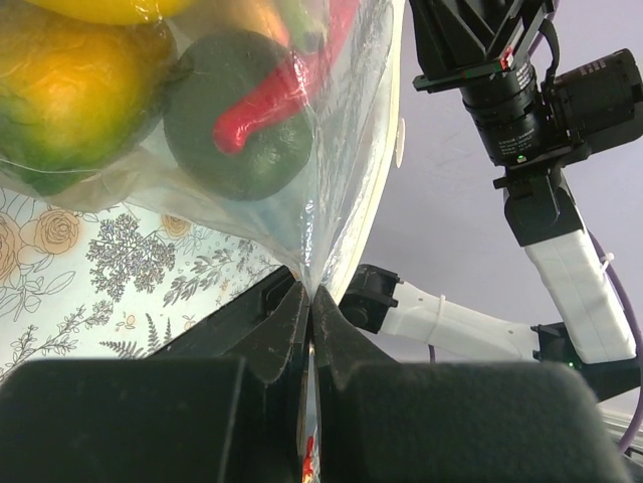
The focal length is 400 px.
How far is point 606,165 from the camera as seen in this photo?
2.099 feet

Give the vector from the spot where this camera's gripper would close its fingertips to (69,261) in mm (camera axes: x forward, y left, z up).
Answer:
(82, 143, 9)

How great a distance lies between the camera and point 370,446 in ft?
0.10

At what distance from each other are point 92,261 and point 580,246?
16.48 inches

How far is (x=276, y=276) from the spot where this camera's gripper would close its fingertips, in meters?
0.39

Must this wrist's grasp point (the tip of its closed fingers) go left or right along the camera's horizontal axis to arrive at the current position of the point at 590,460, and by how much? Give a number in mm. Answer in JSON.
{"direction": "right", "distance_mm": 22}

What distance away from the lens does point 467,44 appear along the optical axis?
27.4cm

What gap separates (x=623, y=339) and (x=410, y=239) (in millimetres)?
430

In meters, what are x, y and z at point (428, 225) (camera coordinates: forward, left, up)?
(0.792, -0.231, 0.039)

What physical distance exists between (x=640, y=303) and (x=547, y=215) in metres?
0.49

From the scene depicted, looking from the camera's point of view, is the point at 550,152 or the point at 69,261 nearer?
the point at 69,261

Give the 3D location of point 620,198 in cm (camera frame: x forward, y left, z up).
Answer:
(64.2, -50.7, 7.7)

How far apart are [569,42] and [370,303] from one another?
545 mm

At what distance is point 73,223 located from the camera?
23.0 centimetres

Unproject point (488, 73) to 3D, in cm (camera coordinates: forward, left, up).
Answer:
(28.0, -12.6, 12.3)

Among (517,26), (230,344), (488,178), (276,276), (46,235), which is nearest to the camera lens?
(46,235)

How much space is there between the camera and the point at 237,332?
0.45 metres

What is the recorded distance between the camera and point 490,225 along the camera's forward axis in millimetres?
751

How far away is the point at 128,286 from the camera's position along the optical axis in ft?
0.91

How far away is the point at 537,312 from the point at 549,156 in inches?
20.52

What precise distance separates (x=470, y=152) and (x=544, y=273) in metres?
0.38

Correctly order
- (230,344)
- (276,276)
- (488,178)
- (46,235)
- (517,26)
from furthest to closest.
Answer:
(488,178) → (276,276) → (230,344) → (517,26) → (46,235)

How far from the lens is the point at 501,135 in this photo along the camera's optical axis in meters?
0.34

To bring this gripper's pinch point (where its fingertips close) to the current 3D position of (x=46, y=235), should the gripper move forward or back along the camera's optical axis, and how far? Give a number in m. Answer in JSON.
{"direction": "forward", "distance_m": 0.066}

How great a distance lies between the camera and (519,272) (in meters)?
0.76

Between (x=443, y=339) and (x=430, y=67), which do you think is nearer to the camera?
(x=430, y=67)
